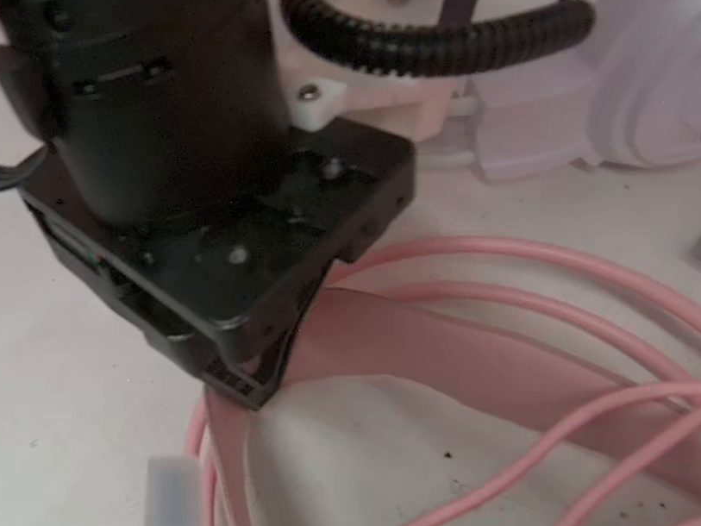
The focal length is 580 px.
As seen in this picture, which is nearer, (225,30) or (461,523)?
(225,30)

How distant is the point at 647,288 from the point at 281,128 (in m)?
0.175

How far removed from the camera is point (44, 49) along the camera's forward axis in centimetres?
9.9

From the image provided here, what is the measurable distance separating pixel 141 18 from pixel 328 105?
0.059 metres

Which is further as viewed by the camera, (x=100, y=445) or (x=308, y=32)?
(x=100, y=445)

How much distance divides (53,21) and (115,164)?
0.029 meters

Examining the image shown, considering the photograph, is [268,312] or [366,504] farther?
[366,504]

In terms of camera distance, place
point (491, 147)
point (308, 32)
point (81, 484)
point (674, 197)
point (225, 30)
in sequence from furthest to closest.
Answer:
point (674, 197)
point (491, 147)
point (81, 484)
point (308, 32)
point (225, 30)

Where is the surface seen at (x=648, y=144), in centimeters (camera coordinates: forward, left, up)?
(27.1, -10.6, 4.0)

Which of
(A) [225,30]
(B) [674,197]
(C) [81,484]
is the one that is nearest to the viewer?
(A) [225,30]

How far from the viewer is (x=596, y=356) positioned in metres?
0.256

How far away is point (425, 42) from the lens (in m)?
0.143

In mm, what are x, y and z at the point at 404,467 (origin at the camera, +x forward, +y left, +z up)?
(225, -18, -72)

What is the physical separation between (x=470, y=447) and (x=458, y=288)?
63 millimetres

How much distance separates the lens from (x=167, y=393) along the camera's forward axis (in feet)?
0.760

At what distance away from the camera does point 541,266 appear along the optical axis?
0.908ft

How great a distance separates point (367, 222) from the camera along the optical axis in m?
0.143

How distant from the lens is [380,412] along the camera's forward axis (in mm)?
235

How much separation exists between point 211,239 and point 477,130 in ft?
0.515

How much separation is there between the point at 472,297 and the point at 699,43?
0.103 m

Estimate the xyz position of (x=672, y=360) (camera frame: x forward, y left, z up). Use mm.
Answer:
(256, -111, -36)

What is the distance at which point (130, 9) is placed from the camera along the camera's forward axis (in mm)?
99

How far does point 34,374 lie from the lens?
0.758 ft
